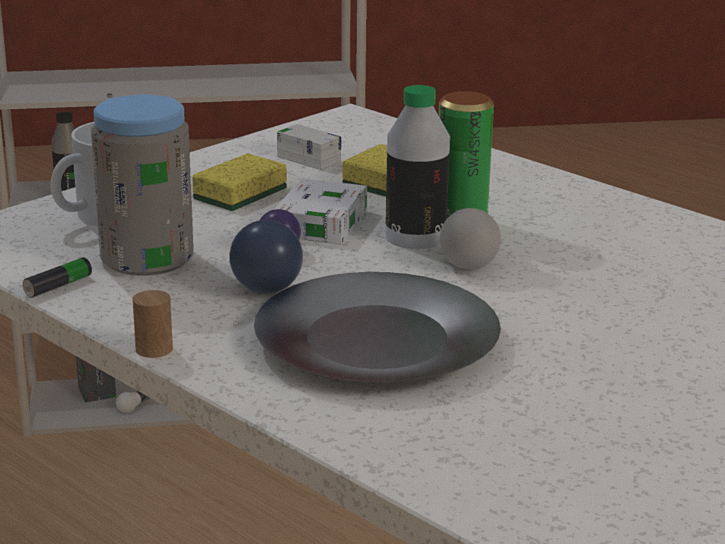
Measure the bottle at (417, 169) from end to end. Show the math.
Real size ≈ 15.9 cm
Endpoints: (416, 249), (419, 85)
Size in pixels = √((419 - 416)² + (249 - 85)²) = 164 px
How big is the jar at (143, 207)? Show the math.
Real size ≈ 16.8 cm
Endpoints: (138, 94), (146, 275)
Size in pixels = √((146 - 138)² + (275 - 94)²) = 181 px
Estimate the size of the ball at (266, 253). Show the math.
Real size ≈ 6.5 cm
Endpoints: (266, 219), (266, 292)
Size in pixels = 292 - 219 = 73 px
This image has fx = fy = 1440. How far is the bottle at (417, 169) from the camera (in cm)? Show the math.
Depth = focal length × real size / size in pixels = 1440 × 15.9 / 164 = 139.6 cm
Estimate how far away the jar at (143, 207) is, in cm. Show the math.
Depth = focal length × real size / size in pixels = 1440 × 16.8 / 181 = 133.7 cm
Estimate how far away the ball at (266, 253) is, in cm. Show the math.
Depth = focal length × real size / size in pixels = 1440 × 6.5 / 73 = 128.2 cm
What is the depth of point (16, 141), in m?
4.377
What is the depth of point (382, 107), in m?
4.508
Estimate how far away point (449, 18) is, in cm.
442.2
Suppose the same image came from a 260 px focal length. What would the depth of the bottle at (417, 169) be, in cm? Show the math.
Depth = focal length × real size / size in pixels = 260 × 15.9 / 164 = 25.2 cm
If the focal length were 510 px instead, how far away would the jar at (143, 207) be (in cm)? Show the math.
Depth = focal length × real size / size in pixels = 510 × 16.8 / 181 = 47.3 cm
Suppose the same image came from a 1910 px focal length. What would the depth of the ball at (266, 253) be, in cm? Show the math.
Depth = focal length × real size / size in pixels = 1910 × 6.5 / 73 = 170.1 cm
